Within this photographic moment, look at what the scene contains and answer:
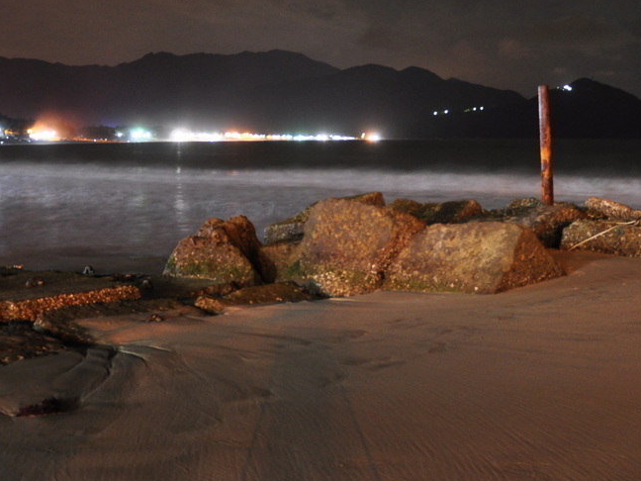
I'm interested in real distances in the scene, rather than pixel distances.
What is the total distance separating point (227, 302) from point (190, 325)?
0.85 meters

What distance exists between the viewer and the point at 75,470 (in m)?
3.49

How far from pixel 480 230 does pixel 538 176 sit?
3434 centimetres

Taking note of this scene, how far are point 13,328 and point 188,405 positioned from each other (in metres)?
2.33

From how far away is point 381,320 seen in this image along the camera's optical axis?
6461mm

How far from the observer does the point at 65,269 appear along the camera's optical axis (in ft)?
38.8

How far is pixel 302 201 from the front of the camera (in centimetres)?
2473

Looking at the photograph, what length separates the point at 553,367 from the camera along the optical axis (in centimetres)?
480

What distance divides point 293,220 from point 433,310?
4.55 meters

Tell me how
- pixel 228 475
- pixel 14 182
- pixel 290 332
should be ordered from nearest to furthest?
pixel 228 475 → pixel 290 332 → pixel 14 182

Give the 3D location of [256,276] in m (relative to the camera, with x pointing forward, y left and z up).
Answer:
(8.69, 0.75, -0.43)

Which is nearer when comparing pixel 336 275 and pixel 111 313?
pixel 111 313

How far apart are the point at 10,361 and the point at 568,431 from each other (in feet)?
12.1

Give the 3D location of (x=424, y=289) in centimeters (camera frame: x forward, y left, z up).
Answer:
(764, -114, -53)

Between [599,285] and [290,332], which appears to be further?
[599,285]

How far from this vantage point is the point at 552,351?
518 centimetres

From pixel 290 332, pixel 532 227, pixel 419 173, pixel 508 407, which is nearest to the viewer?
pixel 508 407

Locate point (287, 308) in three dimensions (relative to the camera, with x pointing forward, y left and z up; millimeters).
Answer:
(7054, 309, -657)

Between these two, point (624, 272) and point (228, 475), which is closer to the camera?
point (228, 475)

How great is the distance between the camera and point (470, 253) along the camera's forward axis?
7611 mm

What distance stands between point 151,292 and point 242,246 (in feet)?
4.76

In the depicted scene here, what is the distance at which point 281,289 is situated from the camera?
7696 mm

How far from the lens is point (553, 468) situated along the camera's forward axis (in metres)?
3.28
